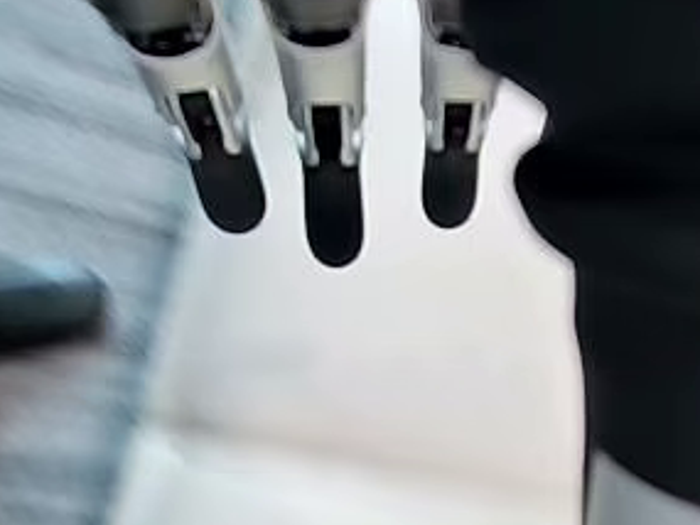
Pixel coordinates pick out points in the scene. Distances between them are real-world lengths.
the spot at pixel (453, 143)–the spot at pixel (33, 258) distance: 504 millimetres.
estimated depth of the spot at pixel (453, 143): 172 millimetres.
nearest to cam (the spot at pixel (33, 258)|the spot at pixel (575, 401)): The spot at pixel (575, 401).
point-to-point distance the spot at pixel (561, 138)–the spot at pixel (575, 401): 212 millimetres.
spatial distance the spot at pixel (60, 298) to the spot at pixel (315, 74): 488 millimetres.
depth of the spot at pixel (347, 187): 175 millimetres.
